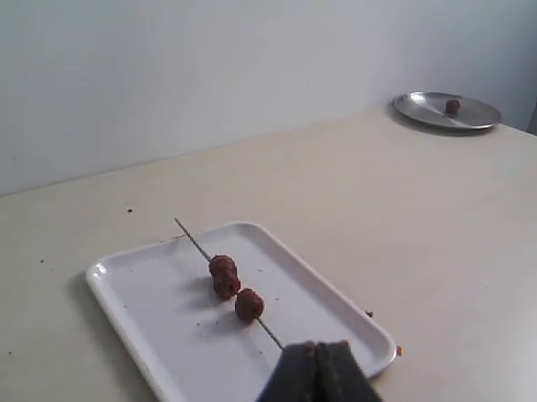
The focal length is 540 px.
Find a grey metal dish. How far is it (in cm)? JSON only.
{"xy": [423, 107], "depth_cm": 104.5}
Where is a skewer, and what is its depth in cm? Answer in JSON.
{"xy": [181, 225], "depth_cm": 61.4}
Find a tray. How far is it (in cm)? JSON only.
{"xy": [205, 363], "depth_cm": 43.8}
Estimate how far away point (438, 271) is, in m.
0.58
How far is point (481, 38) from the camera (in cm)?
112.3
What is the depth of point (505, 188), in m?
0.77
